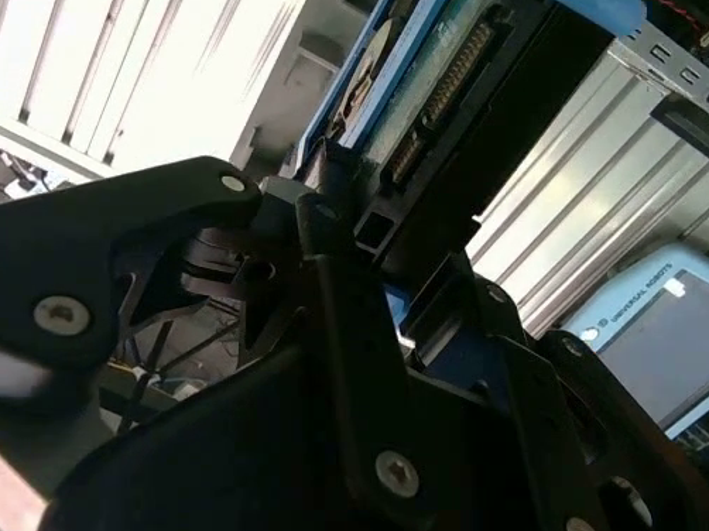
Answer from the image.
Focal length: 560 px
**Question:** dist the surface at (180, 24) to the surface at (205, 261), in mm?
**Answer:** 410mm

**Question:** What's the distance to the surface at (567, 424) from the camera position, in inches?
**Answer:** 3.6in

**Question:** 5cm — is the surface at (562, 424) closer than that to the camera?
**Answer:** No

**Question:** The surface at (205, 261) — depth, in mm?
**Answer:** 106mm

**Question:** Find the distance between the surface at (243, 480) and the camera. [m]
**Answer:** 0.064m

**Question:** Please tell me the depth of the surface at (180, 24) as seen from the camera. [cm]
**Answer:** 44.7cm

